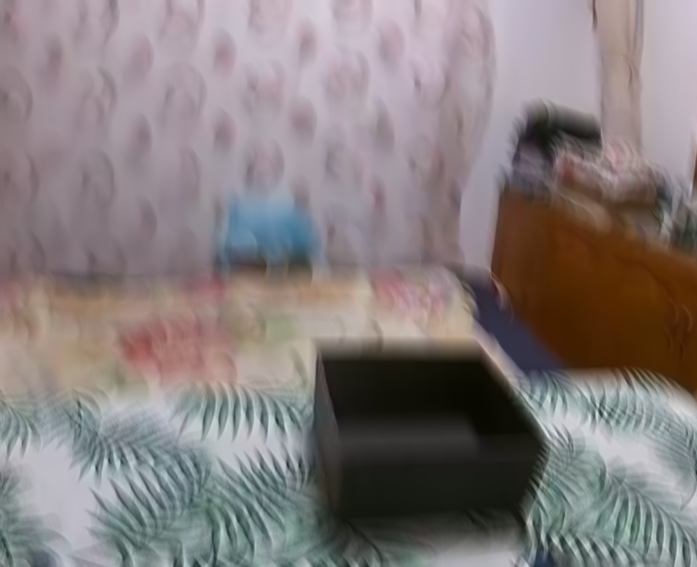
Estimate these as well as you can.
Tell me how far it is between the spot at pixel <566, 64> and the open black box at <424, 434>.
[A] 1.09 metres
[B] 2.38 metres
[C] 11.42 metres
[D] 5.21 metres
B
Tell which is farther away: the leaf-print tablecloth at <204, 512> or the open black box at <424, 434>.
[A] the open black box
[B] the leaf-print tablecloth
A
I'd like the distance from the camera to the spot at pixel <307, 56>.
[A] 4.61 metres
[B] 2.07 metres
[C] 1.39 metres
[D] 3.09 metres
B
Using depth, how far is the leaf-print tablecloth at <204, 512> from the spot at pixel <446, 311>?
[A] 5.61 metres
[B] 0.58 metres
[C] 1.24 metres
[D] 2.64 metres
C
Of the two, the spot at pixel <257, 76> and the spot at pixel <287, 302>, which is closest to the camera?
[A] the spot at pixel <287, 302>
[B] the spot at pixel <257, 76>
A
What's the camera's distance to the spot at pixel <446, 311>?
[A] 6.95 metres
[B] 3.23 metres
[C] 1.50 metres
C
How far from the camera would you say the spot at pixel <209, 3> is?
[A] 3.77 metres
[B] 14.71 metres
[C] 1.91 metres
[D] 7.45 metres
C
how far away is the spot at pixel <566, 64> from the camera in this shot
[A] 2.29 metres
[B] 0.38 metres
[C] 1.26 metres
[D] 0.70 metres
A
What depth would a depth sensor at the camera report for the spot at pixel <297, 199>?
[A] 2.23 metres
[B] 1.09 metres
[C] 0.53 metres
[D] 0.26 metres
A
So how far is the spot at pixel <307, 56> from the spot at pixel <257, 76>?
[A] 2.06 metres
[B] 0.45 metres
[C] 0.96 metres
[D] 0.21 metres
D
